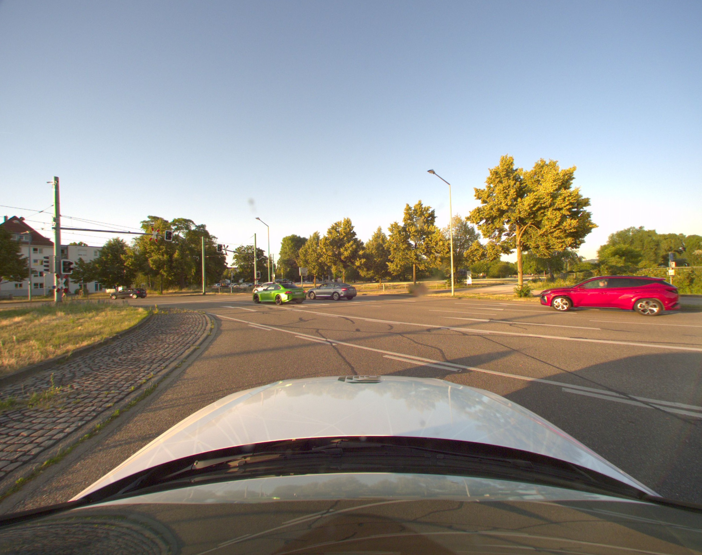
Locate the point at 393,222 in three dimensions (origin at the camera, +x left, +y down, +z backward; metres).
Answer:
(-3.64, -5.10, -25.20)

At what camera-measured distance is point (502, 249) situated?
20.0m

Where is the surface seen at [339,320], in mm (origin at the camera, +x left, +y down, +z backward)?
(644, 1678, -10132)

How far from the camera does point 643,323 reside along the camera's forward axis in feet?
28.3

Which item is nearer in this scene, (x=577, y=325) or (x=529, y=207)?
(x=577, y=325)

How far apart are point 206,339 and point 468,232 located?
30064mm

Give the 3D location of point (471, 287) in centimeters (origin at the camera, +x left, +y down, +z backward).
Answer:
(-1370, 140, -3114)

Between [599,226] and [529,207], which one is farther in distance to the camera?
[599,226]

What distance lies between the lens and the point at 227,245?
32440 millimetres

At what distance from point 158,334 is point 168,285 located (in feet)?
197

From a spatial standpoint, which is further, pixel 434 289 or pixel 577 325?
pixel 434 289

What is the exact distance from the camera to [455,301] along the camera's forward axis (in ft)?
59.3

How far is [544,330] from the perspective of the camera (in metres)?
7.69

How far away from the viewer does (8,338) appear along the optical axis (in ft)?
21.6

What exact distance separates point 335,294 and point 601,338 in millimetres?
16217

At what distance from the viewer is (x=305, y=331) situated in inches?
312

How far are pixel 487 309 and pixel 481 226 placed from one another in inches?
411

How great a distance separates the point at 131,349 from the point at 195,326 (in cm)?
292

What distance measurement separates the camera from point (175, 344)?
617cm

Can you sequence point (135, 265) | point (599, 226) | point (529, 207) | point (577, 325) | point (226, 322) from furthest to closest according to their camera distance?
point (135, 265) > point (599, 226) > point (529, 207) > point (226, 322) > point (577, 325)

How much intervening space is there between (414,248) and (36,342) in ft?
84.7

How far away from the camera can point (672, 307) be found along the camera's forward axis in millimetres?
10147

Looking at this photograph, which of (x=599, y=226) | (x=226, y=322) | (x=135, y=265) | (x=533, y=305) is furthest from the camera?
(x=135, y=265)
